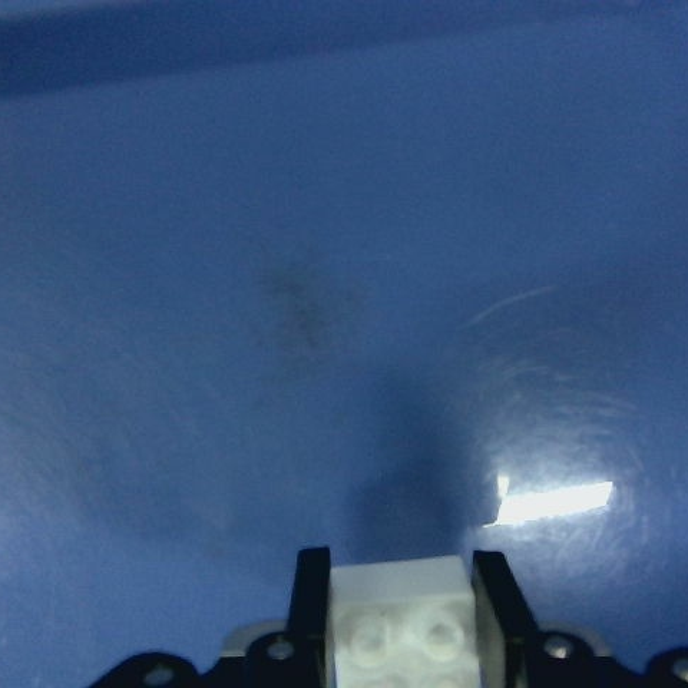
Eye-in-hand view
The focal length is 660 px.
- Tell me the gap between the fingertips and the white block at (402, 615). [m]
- About 0.016 m.
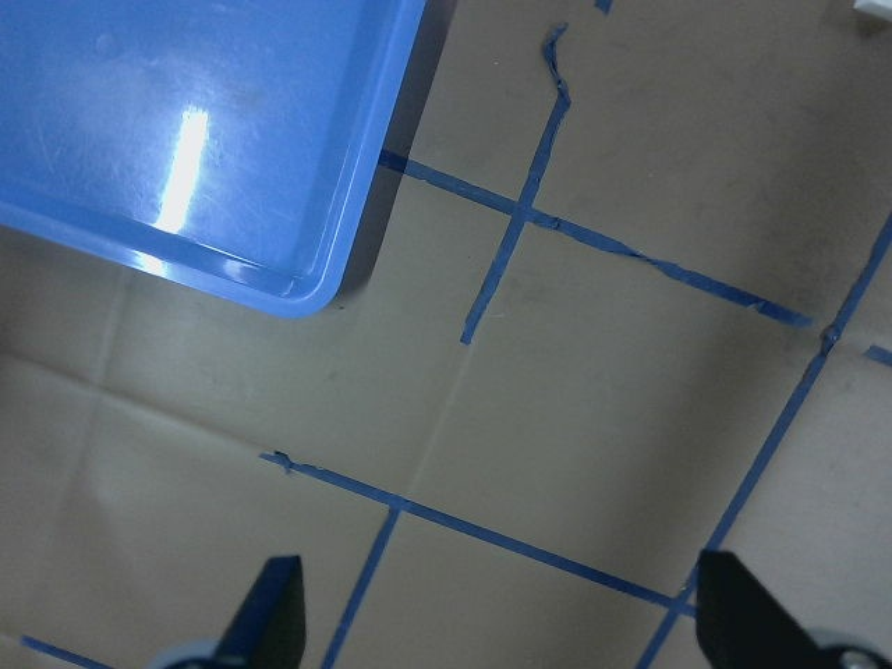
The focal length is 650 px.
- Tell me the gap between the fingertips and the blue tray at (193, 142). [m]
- About 0.385 m.
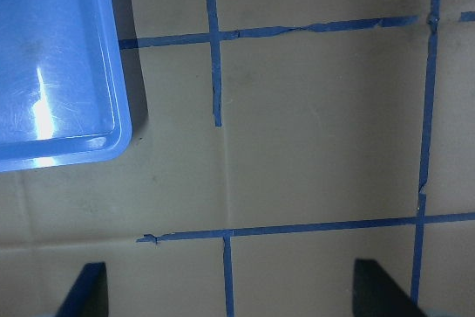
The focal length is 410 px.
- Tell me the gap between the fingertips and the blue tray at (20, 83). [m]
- About 0.380 m.
